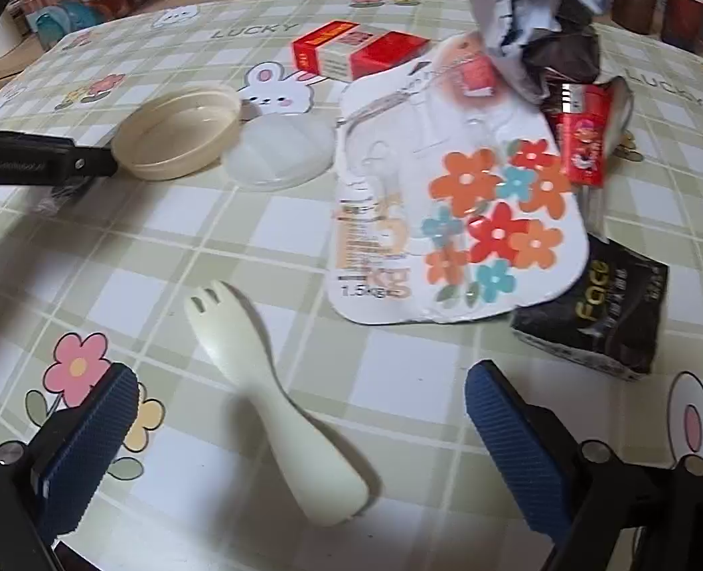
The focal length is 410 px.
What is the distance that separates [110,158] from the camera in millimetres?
224

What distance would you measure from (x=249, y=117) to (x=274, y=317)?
0.512 feet

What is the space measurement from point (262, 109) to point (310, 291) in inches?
6.05

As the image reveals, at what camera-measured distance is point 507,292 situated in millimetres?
148

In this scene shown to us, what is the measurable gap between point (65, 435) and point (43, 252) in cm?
18.9

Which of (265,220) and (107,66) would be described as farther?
(107,66)

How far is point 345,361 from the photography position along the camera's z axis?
0.509 ft

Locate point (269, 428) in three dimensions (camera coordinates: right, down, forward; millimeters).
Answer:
(-28, 52, 141)

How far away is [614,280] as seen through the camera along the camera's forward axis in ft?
0.443

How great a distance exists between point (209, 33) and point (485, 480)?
45.8 cm

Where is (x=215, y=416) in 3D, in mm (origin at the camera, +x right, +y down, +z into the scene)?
(-50, 50, 144)

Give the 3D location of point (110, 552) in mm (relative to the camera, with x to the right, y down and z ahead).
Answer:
(-85, 104, 111)

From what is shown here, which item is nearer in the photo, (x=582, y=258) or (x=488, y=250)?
(x=582, y=258)

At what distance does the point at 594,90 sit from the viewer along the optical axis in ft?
0.501

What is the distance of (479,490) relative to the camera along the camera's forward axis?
0.408 ft

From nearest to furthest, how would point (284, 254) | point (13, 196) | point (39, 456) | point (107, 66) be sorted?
point (39, 456)
point (284, 254)
point (13, 196)
point (107, 66)

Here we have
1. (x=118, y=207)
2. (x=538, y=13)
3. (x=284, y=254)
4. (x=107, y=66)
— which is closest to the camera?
(x=538, y=13)

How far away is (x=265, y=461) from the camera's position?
134mm

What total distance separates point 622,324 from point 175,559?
0.595ft

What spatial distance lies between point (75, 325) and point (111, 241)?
53 mm

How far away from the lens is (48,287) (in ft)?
0.601

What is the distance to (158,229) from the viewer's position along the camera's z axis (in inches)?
7.89

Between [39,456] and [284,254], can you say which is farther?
[284,254]
